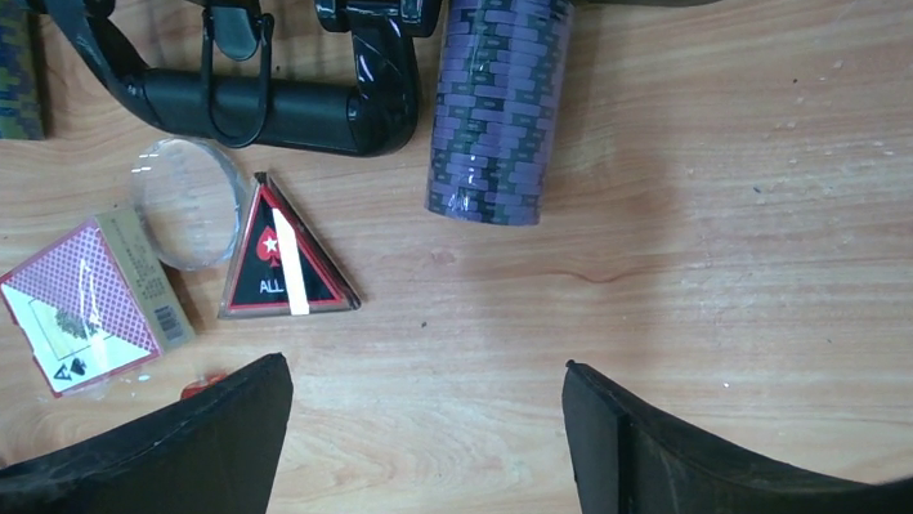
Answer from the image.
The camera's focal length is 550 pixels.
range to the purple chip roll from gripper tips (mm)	80
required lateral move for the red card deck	left
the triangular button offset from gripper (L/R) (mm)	63 left
